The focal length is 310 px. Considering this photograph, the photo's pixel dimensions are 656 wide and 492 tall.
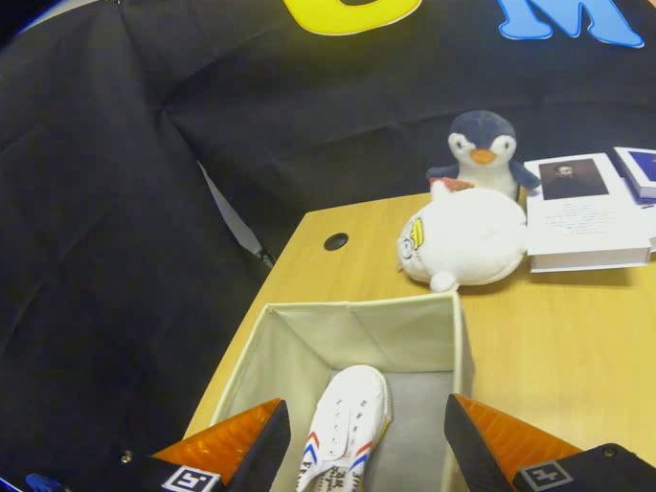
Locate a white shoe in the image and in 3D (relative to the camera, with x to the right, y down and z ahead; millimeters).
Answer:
(342,442), at (9, 239, 273)

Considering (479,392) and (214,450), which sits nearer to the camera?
(214,450)

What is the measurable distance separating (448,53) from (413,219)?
43.9cm

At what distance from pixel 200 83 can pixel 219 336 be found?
868mm

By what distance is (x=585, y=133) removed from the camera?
1.535ft

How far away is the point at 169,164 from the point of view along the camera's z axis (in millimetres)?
824

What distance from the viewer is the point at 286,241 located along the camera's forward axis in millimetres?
1080

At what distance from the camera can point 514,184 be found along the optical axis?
43.1cm

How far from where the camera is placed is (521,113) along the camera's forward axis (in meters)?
0.524

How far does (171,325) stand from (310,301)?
489 mm

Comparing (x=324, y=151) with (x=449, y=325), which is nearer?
(x=449, y=325)

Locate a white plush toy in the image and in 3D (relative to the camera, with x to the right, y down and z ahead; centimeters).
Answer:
(463,236), at (17.0, -1.6, 37.0)

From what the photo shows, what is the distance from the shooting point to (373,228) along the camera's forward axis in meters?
0.655

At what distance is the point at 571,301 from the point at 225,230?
93.0 cm

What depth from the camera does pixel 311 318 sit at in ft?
0.984

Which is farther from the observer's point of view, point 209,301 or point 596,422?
point 209,301

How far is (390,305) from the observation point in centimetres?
24.9

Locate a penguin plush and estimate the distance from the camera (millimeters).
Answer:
(483, 153), 397 millimeters

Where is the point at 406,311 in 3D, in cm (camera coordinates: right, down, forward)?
(6.4, 6.2, 24.8)

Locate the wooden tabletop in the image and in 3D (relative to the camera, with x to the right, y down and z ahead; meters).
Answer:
(585, 346), at (0.299, 0.127, 0.257)

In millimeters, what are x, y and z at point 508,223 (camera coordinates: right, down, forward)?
(232, -40, 360)
